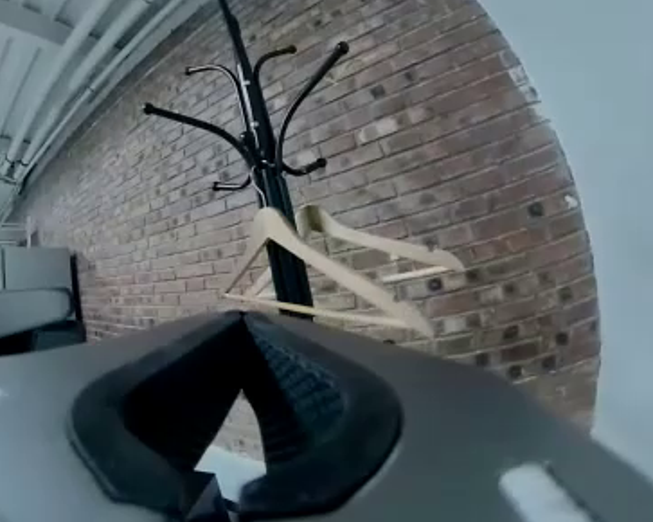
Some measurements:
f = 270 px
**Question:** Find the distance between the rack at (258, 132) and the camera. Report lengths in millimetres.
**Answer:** 418 millimetres

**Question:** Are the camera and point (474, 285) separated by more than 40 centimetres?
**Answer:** yep

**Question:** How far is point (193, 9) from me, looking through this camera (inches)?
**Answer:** 34.9 inches

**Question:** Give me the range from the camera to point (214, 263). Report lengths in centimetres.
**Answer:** 101.4 centimetres

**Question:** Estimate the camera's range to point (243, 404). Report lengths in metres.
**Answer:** 1.056 metres

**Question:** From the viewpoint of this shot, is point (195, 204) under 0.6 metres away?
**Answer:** nope

